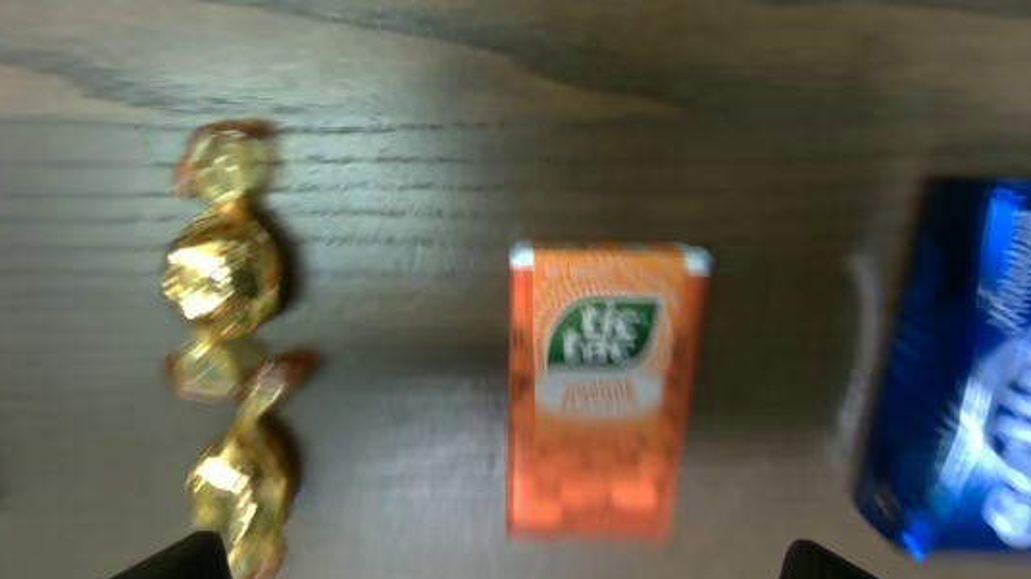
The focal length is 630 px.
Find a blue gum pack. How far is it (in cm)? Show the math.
Pixel: (1003, 376)
Endpoints: (983, 552), (993, 179)
Apparent size = √((993 - 983)² + (552 - 179)²) = 373 px
Real size ≈ 7.2 cm
Depth = focal length × real size / apparent size = 630 × 7.2 / 373 = 12.2 cm
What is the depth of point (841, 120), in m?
0.127
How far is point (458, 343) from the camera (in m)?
0.138
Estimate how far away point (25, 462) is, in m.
0.144
